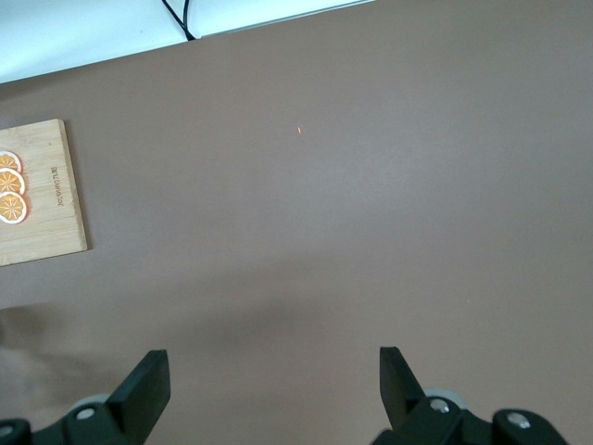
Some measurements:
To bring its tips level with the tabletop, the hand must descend 464 mm.
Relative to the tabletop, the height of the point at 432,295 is 0 mm.
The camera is 625 mm above the tabletop.
